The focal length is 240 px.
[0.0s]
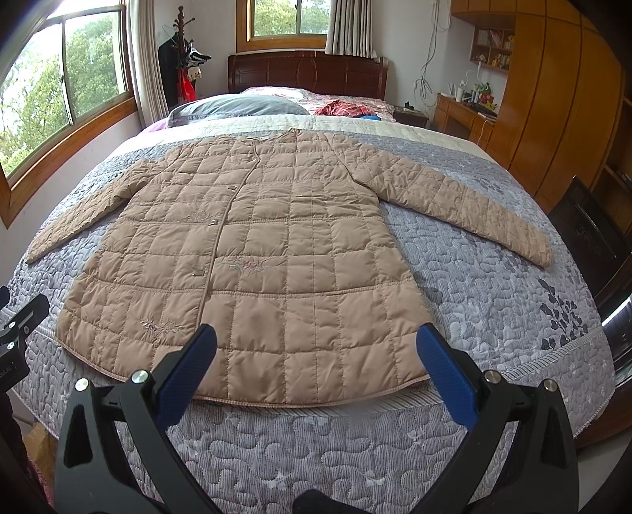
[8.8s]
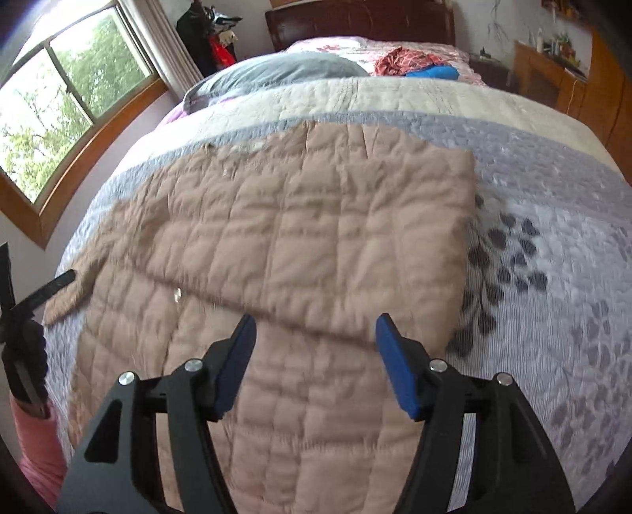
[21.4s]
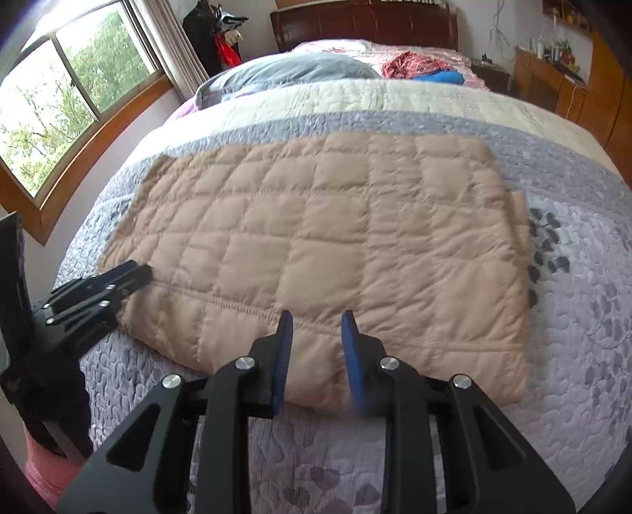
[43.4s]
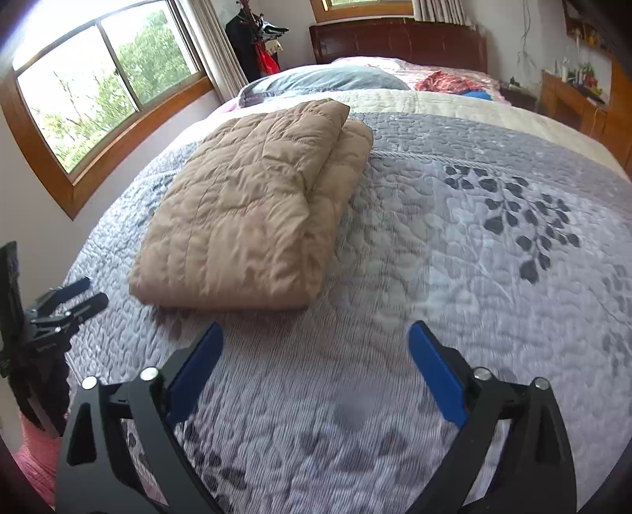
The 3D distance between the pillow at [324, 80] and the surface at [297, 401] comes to 99.9 cm.
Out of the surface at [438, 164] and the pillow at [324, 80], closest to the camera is the surface at [438, 164].
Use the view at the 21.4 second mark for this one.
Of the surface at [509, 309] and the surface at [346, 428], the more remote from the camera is the surface at [346, 428].
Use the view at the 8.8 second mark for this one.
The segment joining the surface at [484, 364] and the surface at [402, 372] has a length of 12.7 cm.
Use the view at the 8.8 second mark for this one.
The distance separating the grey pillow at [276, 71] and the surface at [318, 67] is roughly 14.9 cm.
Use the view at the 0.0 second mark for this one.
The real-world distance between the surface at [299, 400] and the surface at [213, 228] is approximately 25.1 cm.
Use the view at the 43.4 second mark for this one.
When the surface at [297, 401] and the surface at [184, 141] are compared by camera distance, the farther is the surface at [184, 141].
